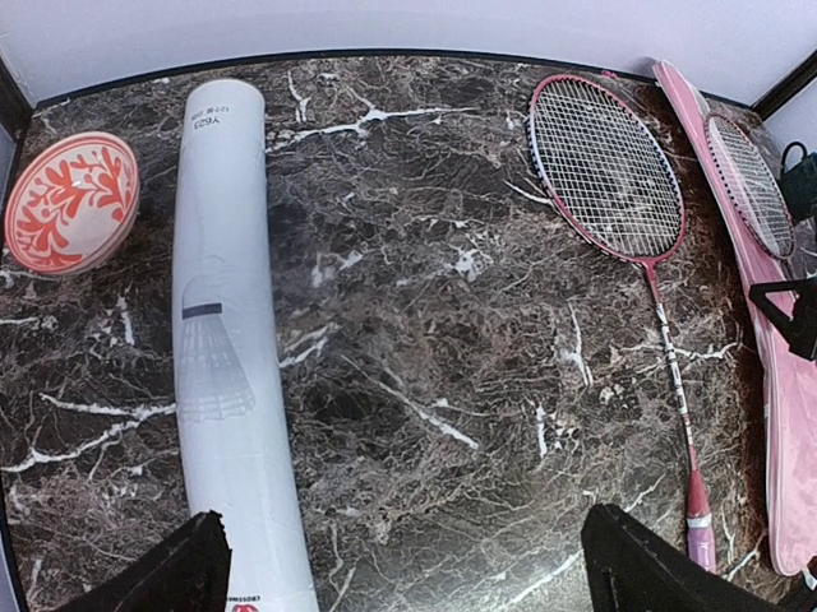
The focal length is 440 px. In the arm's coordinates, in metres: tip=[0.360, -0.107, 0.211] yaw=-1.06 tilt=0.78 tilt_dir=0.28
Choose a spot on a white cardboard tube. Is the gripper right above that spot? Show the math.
White cardboard tube: at (236, 462)
Where the gripper would land: (341, 486)
Offset right in the picture ≈ -0.061 m
Offset up in the picture ≈ 0.015 m
Picture right, in the arm's axes = (cos(yaw), sin(yaw)) = (cos(-1.06), sin(-1.06)) = (0.489, -0.872)
Picture up, in the arm's axes = (-sin(yaw), cos(yaw)) = (0.872, 0.489)
Move = offset right × picture right + offset up × picture up = -0.061 × (0.489, -0.872) + 0.015 × (0.872, 0.489) = (-0.017, 0.061) m
Goal = tip + move = (0.360, -0.107) + (-0.017, 0.061) = (0.343, -0.046) m
Length of the move = √((-0.017)² + 0.061²) = 0.063 m
Lined up (within 0.02 m)? 0.063 ≥ 0.02, so no
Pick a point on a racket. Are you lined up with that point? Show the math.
Racket: at (605, 172)
Where the gripper would land: (341, 486)
Offset right in the picture ≈ 0.259 m
Offset up in the picture ≈ 0.287 m
Picture right, in the arm's axes = (cos(yaw), sin(yaw)) = (cos(-1.06), sin(-1.06)) = (0.489, -0.872)
Picture up, in the arm's axes = (-sin(yaw), cos(yaw)) = (0.872, 0.489)
Move = offset right × picture right + offset up × picture up = 0.259 × (0.489, -0.872) + 0.287 × (0.872, 0.489) = (0.377, -0.086) m
Goal = tip + move = (0.360, -0.107) + (0.377, -0.086) = (0.737, -0.193) m
Length of the move = √(0.377² + (-0.086)²) = 0.387 m
Lined up (within 0.02 m)? 0.387 ≥ 0.02, so no
